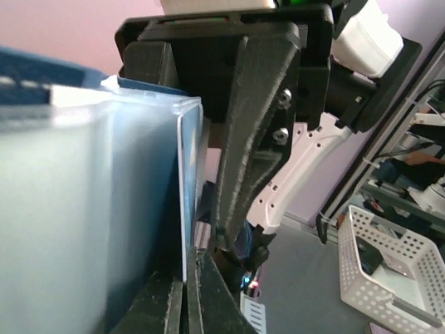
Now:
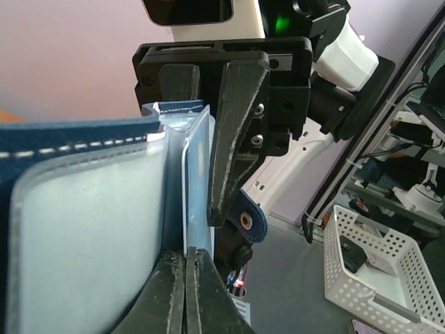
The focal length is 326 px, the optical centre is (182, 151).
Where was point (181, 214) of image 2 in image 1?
moved
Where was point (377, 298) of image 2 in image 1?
[396, 301]
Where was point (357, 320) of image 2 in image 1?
[375, 323]
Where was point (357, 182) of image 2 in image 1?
[371, 181]
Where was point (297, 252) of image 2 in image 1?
[311, 252]
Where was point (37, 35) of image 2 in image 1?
[50, 31]
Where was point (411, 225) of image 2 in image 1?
[428, 227]
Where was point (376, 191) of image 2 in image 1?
[391, 191]
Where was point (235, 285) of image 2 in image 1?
[250, 286]
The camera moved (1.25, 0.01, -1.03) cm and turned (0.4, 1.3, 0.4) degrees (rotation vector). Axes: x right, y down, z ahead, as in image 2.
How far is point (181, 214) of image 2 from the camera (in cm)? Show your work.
Match in image 1: it moved, so can't triangulate
Estimated depth: about 9.0 cm
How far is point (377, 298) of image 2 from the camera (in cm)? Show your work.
Match in image 1: (396, 301)
Lens distortion: small
Corrected for the turn = (396, 301) rotated by (-0.4, -1.3, -0.4) degrees = (387, 300)
Disparity in x = 387 - 377 = 10 px
Pixels from centre = 387 - 182 = 205 px
Depth = (focal length * move right - pixels from centre * move ahead) / disparity = (326 * 1.25 - 205 * (-1.03)) / 10 = (407.5 - (-211.15)) / 10 = 618.65 / 10 = 61.9 cm
